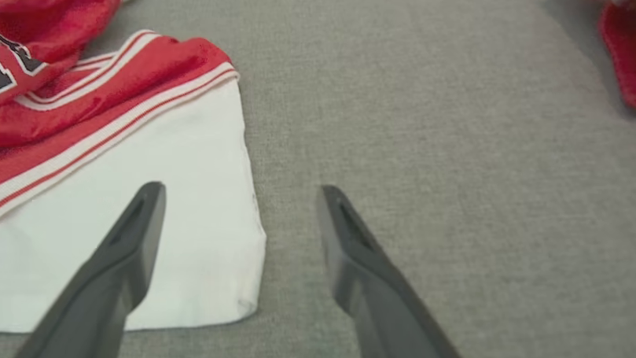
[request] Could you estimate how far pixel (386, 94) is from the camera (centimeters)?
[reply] approximately 20.8 cm
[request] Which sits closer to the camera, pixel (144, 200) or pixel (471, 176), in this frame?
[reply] pixel (144, 200)
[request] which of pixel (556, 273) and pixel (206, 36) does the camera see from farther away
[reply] pixel (206, 36)
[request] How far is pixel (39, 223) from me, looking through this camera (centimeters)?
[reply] approximately 16.0 cm
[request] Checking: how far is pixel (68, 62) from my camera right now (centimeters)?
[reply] approximately 21.9 cm
